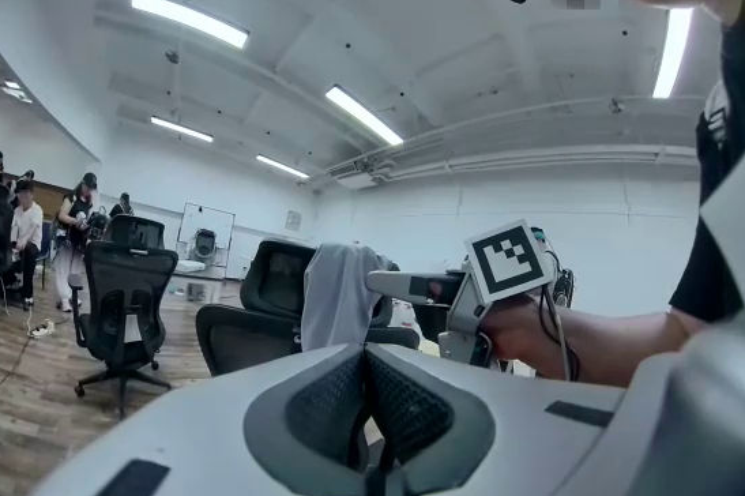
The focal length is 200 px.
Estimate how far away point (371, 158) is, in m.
3.906
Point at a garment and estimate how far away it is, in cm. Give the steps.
Pixel: (335, 293)
Edge pixels: (304, 295), (376, 301)
Size in pixels = √((376 − 304)² + (301 − 295)²) = 72 px
Physical size ≈ 10.9 cm
Distance = focal length × physical size / size in pixels = 200 × 10.9 / 72 = 30.3 cm
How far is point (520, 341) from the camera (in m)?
0.157
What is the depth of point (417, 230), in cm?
375.1
